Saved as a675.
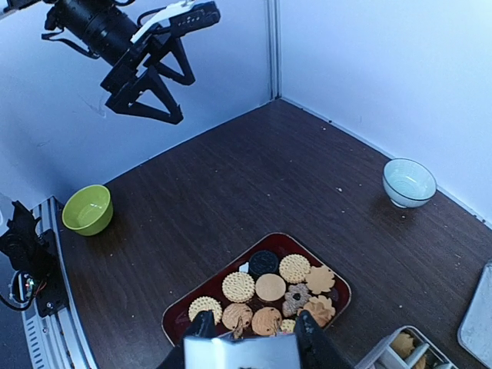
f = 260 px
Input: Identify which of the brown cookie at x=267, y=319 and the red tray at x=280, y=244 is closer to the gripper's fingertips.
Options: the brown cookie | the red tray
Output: the brown cookie
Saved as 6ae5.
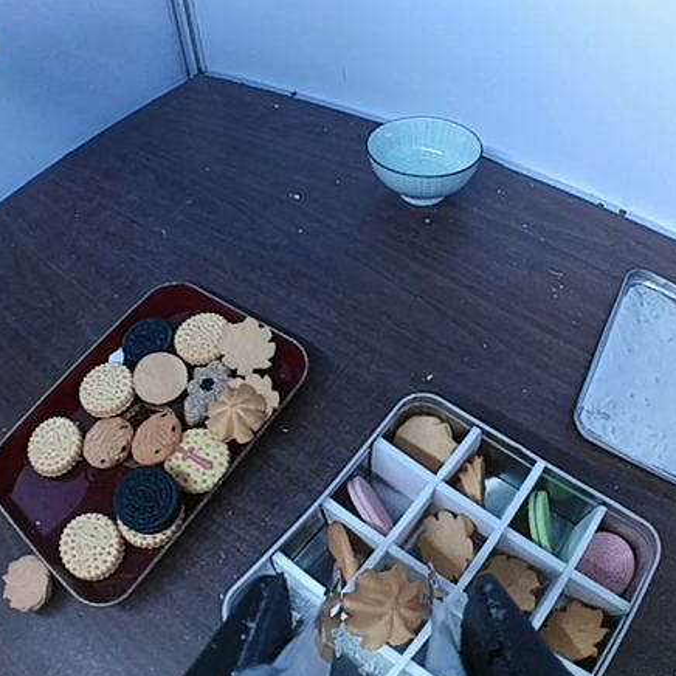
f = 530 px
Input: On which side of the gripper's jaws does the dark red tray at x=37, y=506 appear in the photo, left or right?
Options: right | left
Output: left
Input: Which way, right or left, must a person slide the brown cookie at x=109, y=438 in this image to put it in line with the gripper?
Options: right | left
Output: right
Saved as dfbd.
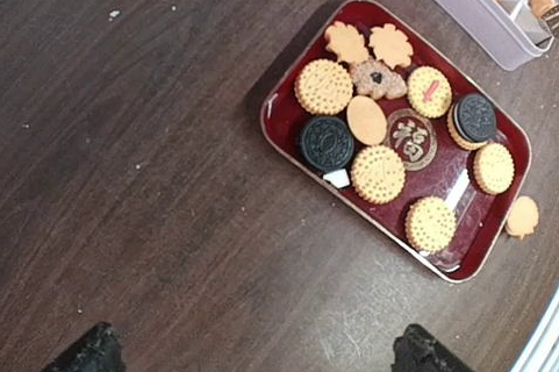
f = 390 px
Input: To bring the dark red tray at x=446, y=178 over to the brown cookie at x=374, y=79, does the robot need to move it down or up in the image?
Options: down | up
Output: up
